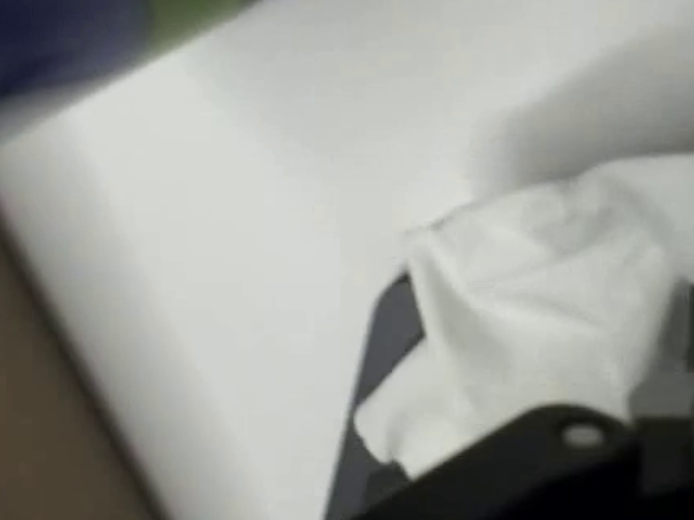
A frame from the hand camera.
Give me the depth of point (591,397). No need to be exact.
17 cm

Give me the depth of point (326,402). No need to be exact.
23 cm

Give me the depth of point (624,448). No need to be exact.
12 cm

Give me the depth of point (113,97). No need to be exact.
22 cm

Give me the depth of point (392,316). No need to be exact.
20 cm

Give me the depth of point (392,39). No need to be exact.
19 cm

